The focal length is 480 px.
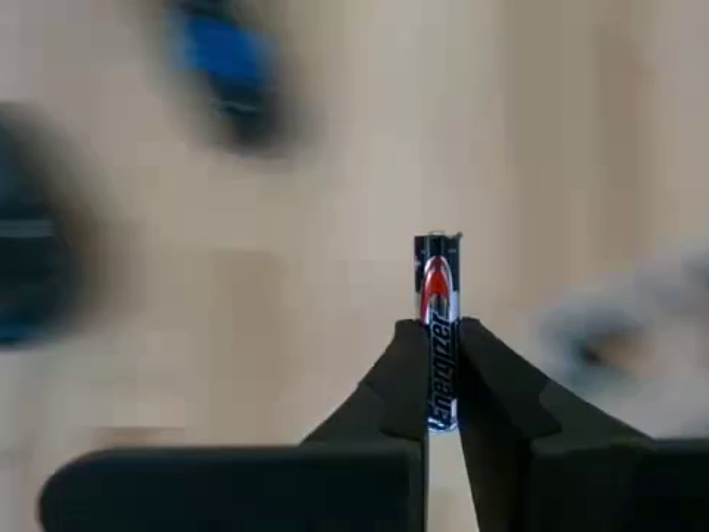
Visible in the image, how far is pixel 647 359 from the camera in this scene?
22.2 centimetres

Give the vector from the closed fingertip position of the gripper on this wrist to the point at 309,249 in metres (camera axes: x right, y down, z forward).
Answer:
(-0.041, -0.027, 0.128)

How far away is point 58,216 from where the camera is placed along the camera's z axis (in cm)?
23.6

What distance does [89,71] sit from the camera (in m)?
0.248

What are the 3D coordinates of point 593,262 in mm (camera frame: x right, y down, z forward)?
(118, -2, 228)

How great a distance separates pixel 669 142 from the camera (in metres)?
0.231

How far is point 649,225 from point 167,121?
0.245 m

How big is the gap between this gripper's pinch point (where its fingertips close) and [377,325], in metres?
0.123

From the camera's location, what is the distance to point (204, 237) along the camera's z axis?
23.8cm

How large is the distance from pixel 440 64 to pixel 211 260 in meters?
0.150

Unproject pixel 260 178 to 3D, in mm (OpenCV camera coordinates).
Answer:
(-45, -43, 240)

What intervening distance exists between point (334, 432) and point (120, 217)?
216 millimetres

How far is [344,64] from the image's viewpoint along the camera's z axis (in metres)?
0.242

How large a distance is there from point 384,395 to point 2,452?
0.801ft

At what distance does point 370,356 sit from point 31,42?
0.229 m

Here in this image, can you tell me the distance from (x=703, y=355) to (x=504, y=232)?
0.115 meters

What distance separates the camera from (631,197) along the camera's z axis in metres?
0.230

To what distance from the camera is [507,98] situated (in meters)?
0.237

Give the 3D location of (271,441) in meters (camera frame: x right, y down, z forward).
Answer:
(-0.039, 0.082, 0.228)

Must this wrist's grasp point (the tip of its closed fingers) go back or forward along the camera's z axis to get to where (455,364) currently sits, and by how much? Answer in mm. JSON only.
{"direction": "back", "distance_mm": 19}

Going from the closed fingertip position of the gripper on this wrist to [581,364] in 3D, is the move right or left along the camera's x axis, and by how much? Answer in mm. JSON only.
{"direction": "right", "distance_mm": 91}

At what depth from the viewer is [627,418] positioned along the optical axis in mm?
219
